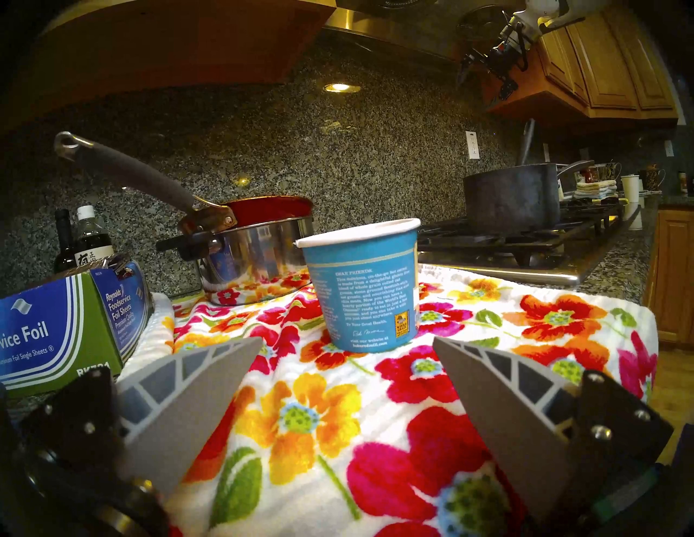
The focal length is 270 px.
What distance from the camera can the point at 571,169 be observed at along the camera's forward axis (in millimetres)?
414

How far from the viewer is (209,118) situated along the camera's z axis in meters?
0.539

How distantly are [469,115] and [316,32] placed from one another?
797 millimetres

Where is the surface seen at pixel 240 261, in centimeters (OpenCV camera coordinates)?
(-13.7, -1.0, 33.6)

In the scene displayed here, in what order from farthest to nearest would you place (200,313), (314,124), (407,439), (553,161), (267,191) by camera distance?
(553,161) > (314,124) > (267,191) > (200,313) > (407,439)

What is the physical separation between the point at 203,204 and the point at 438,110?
0.926 metres

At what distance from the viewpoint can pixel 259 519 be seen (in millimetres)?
73

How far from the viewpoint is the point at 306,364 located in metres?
0.173

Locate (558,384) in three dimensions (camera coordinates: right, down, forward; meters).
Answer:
(0.058, 0.031, 0.062)

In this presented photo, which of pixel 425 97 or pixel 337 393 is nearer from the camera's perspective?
pixel 337 393

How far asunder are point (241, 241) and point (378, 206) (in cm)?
53.7

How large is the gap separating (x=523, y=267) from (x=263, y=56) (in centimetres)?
60.8

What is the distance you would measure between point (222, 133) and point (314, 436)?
0.644 meters

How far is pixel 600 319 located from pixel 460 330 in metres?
0.091

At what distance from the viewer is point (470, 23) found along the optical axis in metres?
0.689

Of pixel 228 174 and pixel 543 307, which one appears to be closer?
pixel 543 307

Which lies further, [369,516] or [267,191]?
[267,191]

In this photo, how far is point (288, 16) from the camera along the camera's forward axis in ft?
1.230

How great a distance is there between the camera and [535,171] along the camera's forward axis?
33.5cm

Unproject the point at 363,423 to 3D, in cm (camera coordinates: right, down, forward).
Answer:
(0.8, 7.0, 11.4)

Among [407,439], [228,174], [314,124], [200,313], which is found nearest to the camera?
[407,439]

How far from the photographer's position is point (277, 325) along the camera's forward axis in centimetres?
25.5

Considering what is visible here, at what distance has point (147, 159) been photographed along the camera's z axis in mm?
484
